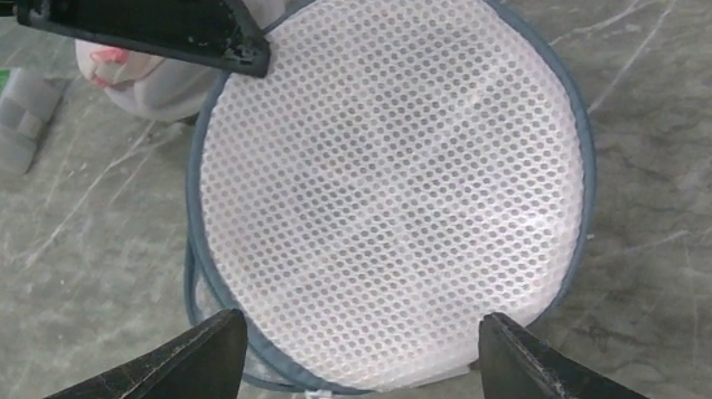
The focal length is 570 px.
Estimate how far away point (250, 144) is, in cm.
23.3
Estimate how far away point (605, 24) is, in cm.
34.4
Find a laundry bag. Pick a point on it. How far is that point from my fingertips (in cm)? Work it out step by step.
Where the fingertips would meet: pixel (361, 324), depth: about 14.9 cm
Laundry bag: pixel (393, 164), depth: about 22.7 cm
Forward = object depth - fingertip depth = 22.7 - 14.9 = 7.8 cm
Right of the fingertips: about 1.0 cm
Down from the fingertips: about -5.4 cm
Straight-line distance = sqrt(forward^2 + right^2 + down^2) = sqrt(7.8^2 + 1.0^2 + (-5.4)^2) = 9.5 cm
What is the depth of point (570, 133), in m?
0.207
